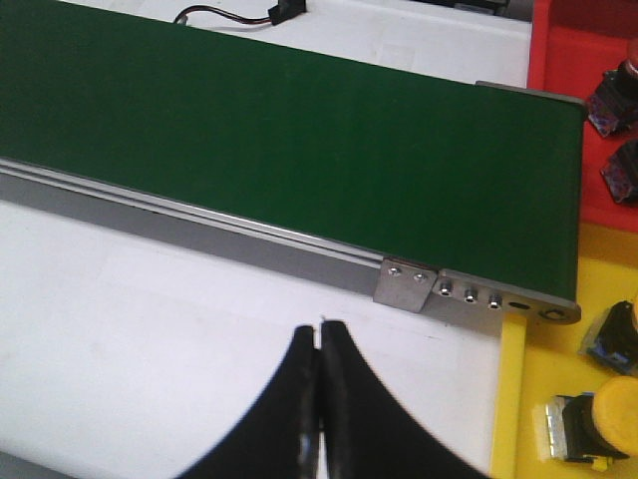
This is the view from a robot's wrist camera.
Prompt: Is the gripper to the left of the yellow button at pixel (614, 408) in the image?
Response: Yes

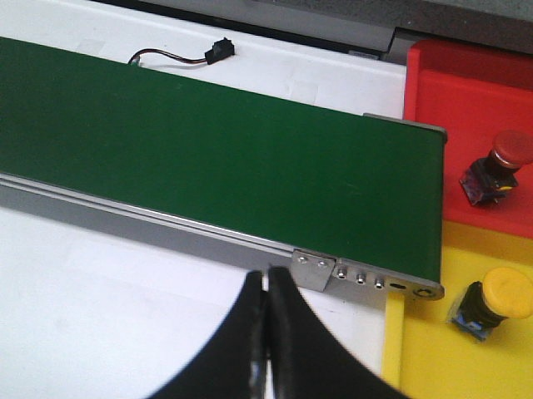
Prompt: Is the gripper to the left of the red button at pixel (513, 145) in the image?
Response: Yes

